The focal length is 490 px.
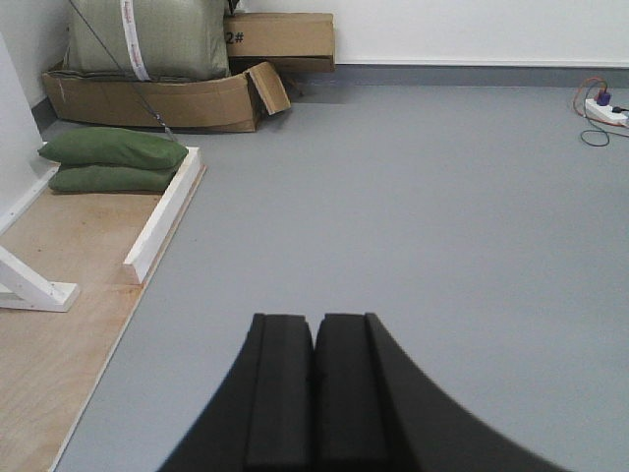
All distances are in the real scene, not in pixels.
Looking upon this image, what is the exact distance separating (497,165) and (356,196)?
59.2 cm

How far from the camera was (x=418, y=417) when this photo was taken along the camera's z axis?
0.305ft

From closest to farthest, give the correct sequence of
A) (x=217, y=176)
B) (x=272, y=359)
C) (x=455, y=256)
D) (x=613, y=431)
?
1. (x=272, y=359)
2. (x=613, y=431)
3. (x=455, y=256)
4. (x=217, y=176)

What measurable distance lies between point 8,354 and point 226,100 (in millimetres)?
1228

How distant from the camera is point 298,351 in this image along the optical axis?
0.398ft

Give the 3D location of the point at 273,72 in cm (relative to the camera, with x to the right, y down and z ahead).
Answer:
(-18.6, -67.4, 221.7)

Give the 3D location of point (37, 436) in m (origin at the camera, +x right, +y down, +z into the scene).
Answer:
(-0.583, 0.454, 1.033)

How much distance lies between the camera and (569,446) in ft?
3.303

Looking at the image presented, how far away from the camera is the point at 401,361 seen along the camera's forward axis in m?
0.118

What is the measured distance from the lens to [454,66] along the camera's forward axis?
2453 mm

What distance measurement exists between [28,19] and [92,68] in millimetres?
390

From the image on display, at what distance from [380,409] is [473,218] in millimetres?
1604

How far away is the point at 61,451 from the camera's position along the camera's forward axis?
3.314 ft

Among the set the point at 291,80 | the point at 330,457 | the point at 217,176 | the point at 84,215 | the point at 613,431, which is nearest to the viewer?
the point at 330,457

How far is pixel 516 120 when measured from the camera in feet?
7.196

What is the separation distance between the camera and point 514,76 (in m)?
2.462

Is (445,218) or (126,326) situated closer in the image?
(126,326)

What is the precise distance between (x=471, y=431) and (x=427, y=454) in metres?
0.012

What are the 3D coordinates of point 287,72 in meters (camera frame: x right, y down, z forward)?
(-0.137, -0.745, 2.452)

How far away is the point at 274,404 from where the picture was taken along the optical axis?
0.103m

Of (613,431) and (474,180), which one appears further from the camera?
(474,180)

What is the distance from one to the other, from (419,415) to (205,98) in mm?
2045

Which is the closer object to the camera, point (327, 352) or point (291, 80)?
point (327, 352)
